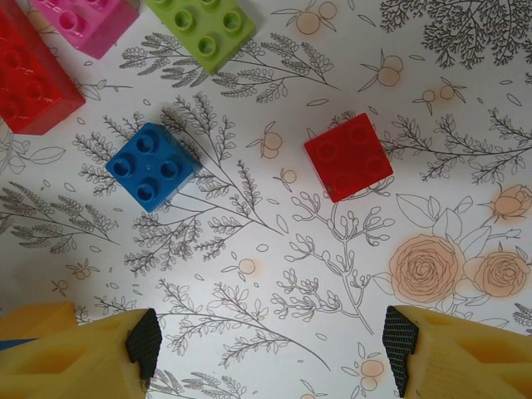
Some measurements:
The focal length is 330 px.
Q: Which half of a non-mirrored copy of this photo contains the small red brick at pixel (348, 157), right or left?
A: Right
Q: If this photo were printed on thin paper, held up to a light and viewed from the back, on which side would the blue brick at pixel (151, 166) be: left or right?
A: Right
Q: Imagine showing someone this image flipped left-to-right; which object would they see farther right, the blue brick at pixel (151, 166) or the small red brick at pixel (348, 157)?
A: The blue brick
